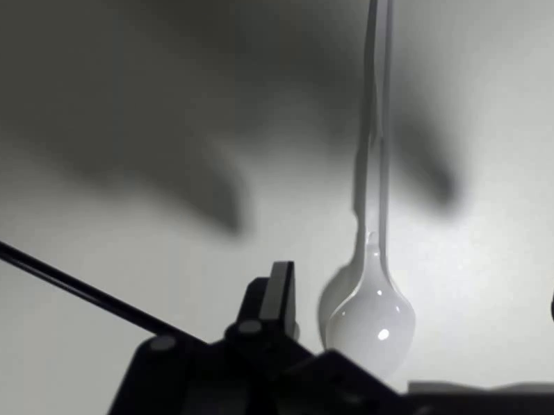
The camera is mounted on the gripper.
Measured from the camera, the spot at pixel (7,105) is 7.1 inches away.
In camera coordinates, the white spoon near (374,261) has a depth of 7.8 inches.
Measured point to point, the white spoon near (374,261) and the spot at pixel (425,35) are 3.6 inches apart.
